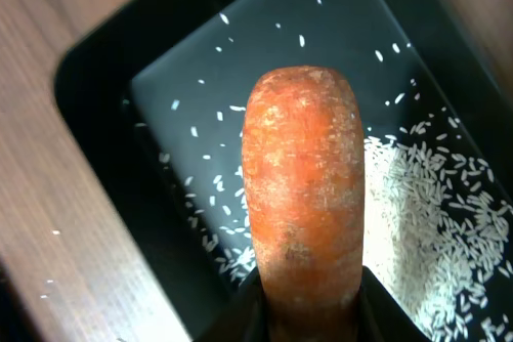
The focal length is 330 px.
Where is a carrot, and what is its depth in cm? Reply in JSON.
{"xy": [302, 133], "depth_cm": 6.0}
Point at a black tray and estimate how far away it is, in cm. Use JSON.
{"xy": [134, 38], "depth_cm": 18.4}
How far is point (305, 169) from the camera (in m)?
0.061
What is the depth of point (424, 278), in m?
0.186
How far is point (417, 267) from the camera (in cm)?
18.6
